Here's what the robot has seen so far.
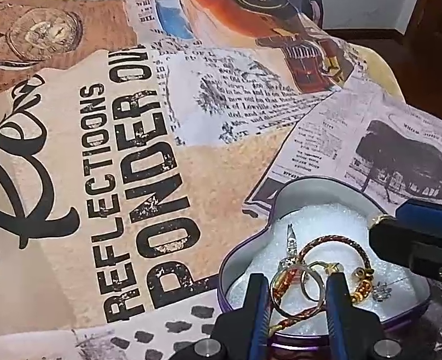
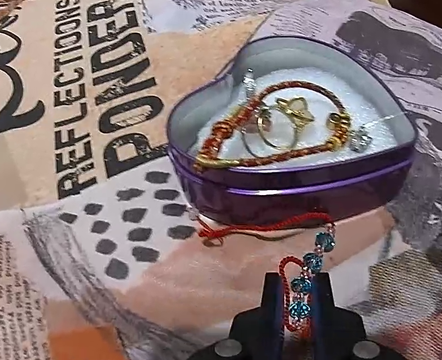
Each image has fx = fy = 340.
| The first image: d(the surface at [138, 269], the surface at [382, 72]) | 0.482 m. |
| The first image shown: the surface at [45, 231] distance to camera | 0.202 m. |
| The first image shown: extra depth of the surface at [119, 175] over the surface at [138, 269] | 0.048 m. |
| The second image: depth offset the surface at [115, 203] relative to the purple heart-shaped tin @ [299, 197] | 0.033 m. |
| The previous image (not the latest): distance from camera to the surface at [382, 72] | 0.484 m. |
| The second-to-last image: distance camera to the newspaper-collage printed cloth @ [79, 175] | 0.235 m. |
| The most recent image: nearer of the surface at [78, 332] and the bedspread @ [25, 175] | The surface at [78, 332]. |
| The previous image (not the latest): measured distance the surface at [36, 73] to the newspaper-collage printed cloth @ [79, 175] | 0.210 m. |
